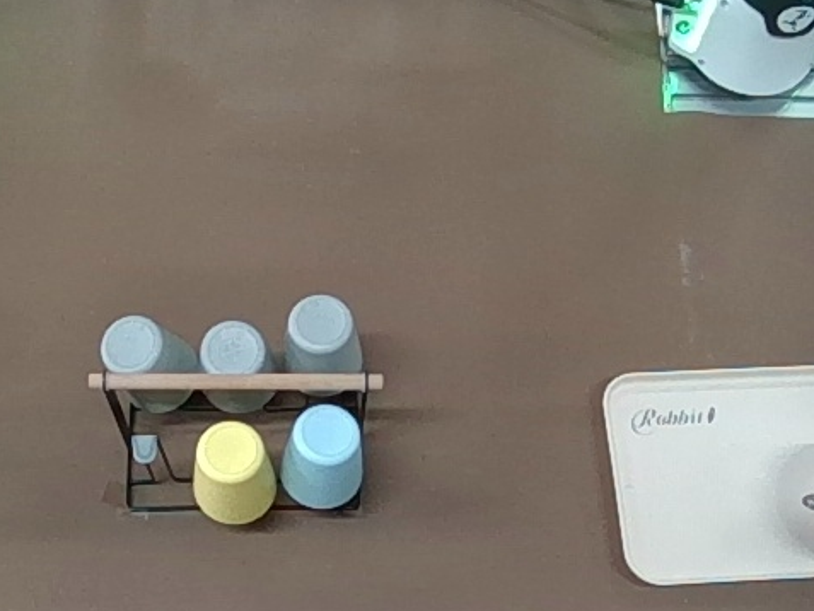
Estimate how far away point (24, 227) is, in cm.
121.3
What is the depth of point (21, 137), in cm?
125.2
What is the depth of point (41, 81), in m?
1.272
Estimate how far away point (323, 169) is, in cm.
122.7
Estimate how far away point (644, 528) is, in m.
1.096
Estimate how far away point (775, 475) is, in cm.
111.3
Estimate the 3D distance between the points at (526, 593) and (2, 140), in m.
0.755
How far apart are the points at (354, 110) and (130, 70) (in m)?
0.260
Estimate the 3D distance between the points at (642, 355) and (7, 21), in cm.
81.8
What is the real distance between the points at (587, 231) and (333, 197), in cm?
27.8
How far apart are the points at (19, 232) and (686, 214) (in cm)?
72.6
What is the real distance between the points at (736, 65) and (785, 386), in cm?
37.2
